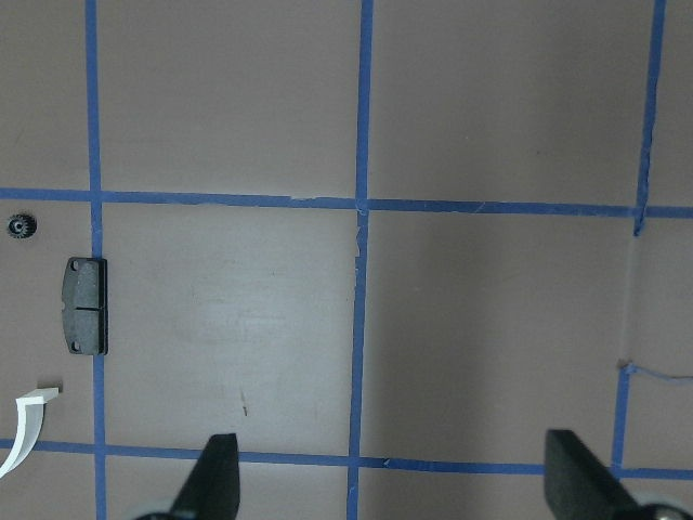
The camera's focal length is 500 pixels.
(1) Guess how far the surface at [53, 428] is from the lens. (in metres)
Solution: 0.476
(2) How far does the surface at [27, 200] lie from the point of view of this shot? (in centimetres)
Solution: 45.5
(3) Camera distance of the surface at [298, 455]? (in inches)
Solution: 18.5
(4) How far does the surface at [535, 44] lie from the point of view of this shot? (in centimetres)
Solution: 42.6
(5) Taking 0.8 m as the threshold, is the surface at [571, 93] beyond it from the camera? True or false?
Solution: false
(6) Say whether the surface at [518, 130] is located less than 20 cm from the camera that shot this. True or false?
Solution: false
